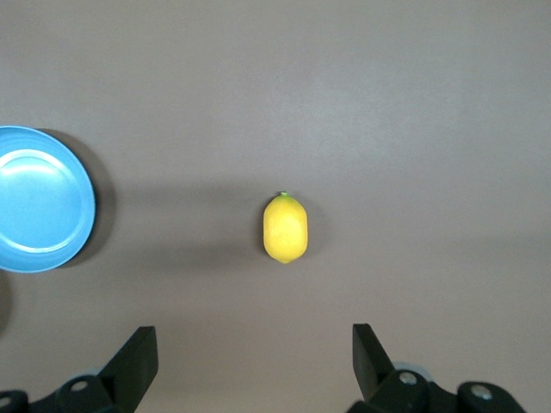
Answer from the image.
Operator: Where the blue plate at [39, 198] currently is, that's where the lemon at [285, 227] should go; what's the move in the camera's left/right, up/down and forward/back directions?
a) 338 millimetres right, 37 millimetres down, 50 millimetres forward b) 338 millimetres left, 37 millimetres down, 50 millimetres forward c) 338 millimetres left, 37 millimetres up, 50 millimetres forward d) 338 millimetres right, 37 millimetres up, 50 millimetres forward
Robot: c
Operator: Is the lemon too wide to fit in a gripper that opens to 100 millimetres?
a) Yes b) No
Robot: b
